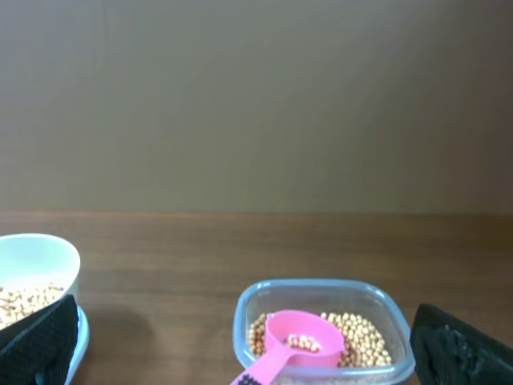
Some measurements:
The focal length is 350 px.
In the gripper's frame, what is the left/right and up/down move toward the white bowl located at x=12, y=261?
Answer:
Move 271 mm to the left and 167 mm down.
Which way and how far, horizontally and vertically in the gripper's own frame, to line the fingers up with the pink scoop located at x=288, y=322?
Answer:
The alignment correction needed for the pink scoop located at x=288, y=322 in the gripper's frame is 42 mm to the right and 199 mm down.
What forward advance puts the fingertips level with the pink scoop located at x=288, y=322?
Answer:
197 mm or so.
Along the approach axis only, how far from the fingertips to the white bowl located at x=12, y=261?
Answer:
That'd be 254 mm.
